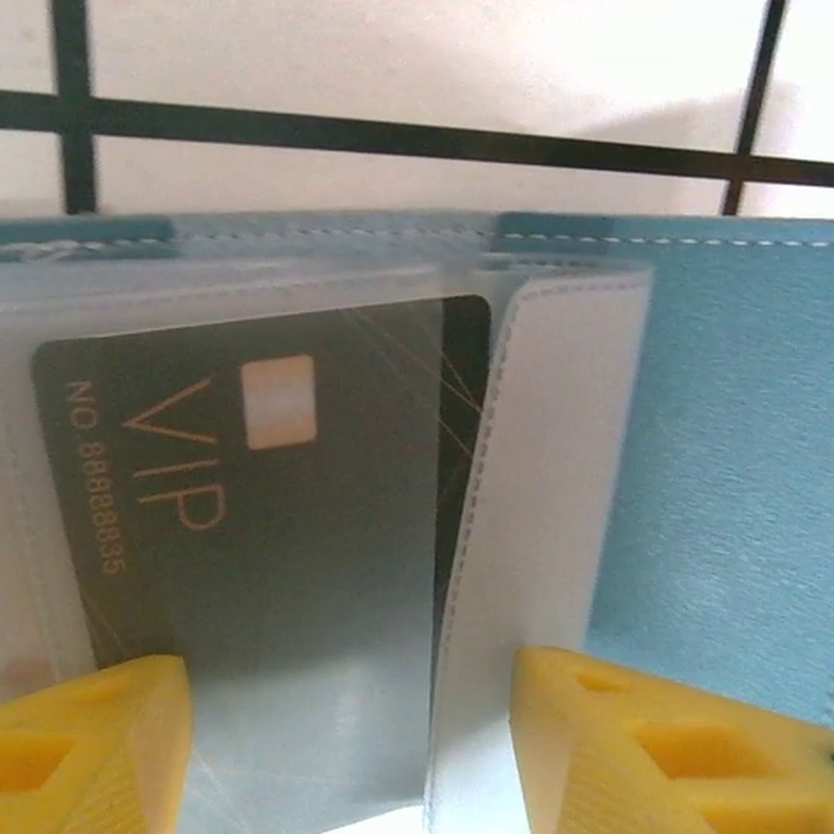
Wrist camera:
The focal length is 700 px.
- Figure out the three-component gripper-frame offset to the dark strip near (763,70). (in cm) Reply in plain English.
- The TCP reaches the dark strip near (763,70) after a tool-frame translation of 6.4 cm to the right, 7.5 cm up and 5.2 cm forward.
